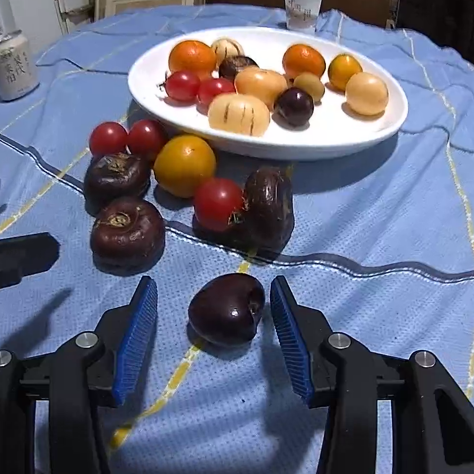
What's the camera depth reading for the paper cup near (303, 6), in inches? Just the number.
16.4
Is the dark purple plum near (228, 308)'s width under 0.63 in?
No.
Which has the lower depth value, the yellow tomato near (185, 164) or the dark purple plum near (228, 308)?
dark purple plum
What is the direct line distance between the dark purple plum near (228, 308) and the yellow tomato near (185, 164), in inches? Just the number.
3.5
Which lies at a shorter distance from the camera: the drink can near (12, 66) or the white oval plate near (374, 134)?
white oval plate
